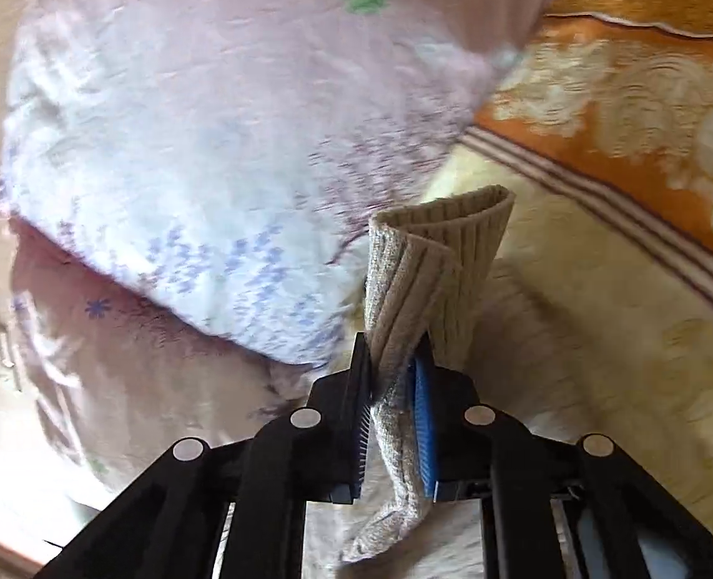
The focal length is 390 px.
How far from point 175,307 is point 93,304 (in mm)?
115

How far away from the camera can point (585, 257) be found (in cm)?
13.6

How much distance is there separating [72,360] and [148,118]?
0.980ft

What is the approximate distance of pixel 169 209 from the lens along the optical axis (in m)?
0.235

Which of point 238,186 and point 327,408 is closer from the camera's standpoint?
point 327,408

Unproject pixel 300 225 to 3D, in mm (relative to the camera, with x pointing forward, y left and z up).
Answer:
(246, 37, 41)

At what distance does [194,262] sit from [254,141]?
109 millimetres

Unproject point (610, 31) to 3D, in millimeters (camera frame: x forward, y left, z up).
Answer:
(135, -134, 134)

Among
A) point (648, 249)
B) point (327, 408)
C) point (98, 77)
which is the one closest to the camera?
point (327, 408)

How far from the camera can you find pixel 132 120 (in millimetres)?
196

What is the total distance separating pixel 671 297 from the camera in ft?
0.320

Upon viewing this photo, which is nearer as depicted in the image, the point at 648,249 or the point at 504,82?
the point at 648,249

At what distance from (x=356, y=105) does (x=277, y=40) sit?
5.8 centimetres

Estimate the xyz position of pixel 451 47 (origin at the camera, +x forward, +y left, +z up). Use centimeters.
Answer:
(18.0, -5.1, 13.6)

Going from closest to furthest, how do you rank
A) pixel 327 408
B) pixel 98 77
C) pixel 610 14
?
1. pixel 327 408
2. pixel 610 14
3. pixel 98 77

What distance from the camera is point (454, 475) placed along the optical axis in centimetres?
6.8

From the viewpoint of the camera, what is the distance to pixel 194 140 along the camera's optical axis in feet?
0.659

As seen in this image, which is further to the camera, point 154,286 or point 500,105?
point 154,286

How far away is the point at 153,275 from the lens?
0.288 metres

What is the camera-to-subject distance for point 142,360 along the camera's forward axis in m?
0.344

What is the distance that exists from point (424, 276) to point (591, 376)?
8.0 centimetres

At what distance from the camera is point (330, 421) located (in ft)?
0.269
